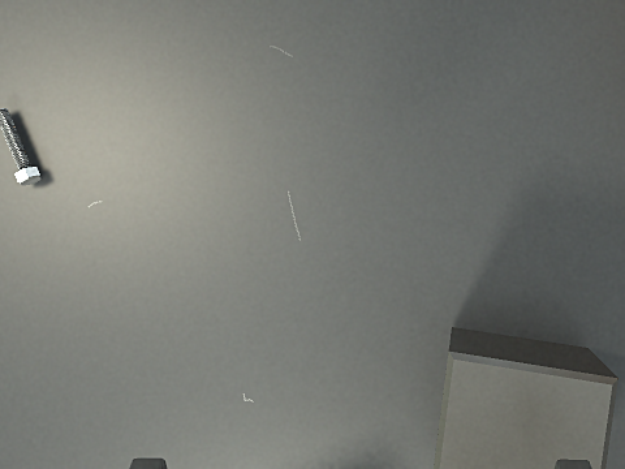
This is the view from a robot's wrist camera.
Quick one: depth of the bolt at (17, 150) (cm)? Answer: 19.1 cm.
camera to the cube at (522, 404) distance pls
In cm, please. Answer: 12.8 cm.
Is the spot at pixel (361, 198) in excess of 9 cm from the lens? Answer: Yep.
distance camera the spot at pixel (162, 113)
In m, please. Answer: 0.185 m.
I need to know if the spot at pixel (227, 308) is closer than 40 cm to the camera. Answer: Yep.
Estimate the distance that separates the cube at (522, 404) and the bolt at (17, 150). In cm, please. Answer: 15.8 cm.
